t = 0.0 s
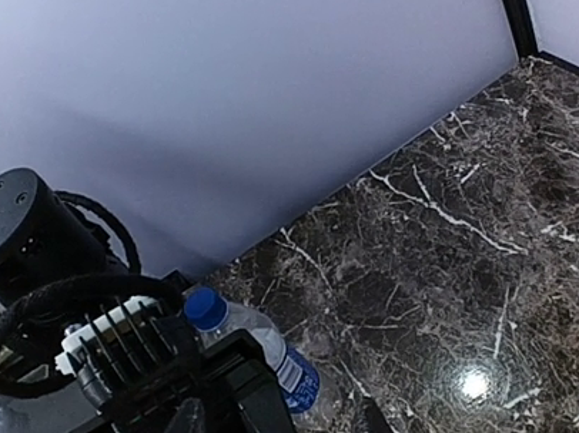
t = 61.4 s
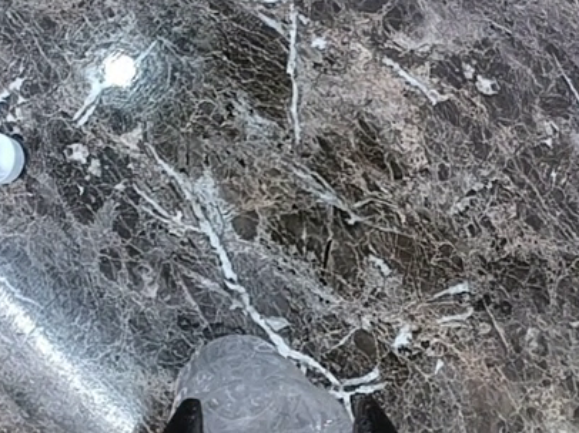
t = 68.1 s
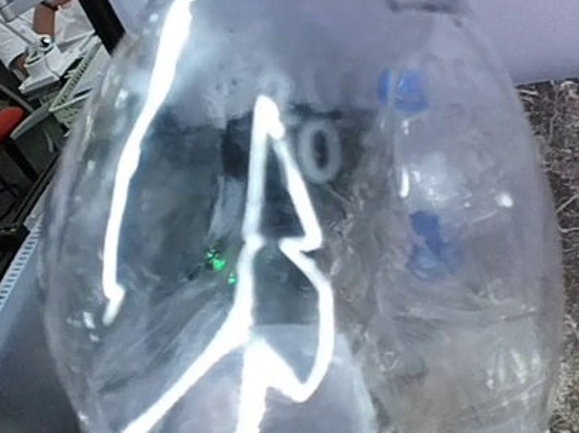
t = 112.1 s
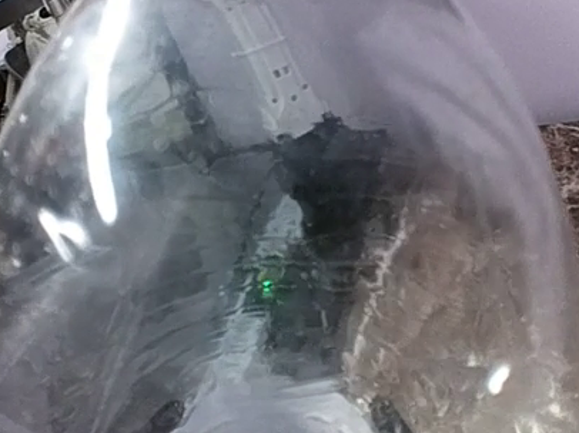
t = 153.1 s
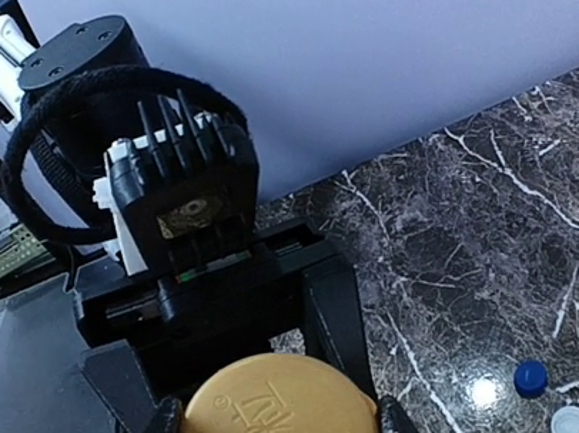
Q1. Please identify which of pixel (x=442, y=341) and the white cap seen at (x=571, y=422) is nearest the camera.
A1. The white cap seen at (x=571, y=422).

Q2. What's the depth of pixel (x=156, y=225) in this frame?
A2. ~12.6 centimetres.

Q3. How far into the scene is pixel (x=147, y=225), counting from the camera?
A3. ~12.4 centimetres.

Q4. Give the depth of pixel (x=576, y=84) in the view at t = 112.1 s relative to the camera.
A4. ~57.2 centimetres.

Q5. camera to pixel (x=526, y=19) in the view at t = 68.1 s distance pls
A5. ~55.8 centimetres.

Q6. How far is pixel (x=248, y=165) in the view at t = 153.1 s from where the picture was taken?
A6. ~11.7 centimetres.

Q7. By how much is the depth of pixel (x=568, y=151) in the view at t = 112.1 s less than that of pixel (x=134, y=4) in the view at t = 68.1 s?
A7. 9.5 centimetres.

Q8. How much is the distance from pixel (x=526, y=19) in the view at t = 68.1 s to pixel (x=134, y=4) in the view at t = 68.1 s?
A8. ~54.7 centimetres.

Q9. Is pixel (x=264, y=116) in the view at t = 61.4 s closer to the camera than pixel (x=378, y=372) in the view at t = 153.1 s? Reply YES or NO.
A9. YES.

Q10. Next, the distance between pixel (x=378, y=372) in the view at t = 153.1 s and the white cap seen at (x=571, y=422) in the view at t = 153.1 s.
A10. ~19.1 centimetres.

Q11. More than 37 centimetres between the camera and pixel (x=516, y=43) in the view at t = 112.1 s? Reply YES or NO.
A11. YES.

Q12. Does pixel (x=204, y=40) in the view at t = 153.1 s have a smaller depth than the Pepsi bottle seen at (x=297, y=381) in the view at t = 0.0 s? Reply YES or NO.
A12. NO.

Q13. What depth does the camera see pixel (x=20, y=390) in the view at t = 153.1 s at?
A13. ~62.5 centimetres.

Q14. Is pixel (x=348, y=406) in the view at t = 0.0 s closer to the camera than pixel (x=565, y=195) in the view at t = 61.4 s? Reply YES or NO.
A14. NO.

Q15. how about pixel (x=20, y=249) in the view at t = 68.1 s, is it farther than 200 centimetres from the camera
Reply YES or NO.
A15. NO.

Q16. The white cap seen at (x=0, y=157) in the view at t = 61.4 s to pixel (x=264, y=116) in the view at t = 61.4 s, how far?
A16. ~16.6 centimetres.

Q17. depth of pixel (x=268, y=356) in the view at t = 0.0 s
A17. ~40.0 centimetres.

